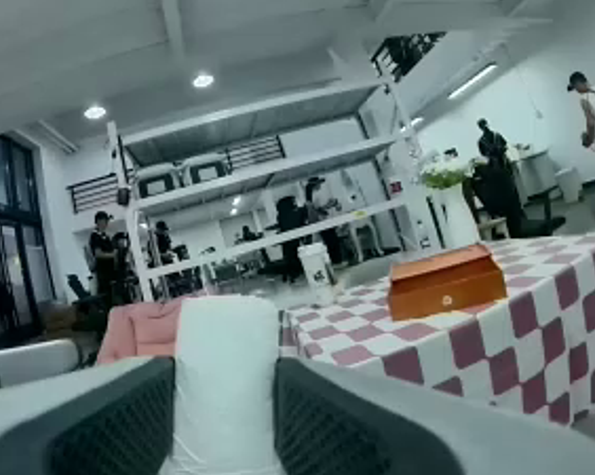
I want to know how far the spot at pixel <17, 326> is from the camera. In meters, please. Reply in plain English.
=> The depth is 4.05 m.
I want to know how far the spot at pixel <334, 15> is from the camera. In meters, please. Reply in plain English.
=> The depth is 2.66 m.
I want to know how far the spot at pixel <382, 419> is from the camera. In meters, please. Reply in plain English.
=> The depth is 0.07 m.
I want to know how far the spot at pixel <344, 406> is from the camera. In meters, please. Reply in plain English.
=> The depth is 0.07 m.
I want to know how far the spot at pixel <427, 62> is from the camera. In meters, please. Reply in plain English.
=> The depth is 4.68 m.
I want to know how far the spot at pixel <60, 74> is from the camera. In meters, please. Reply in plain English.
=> The depth is 2.06 m.
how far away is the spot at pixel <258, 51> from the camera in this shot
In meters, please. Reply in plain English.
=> It's 2.56 m away.
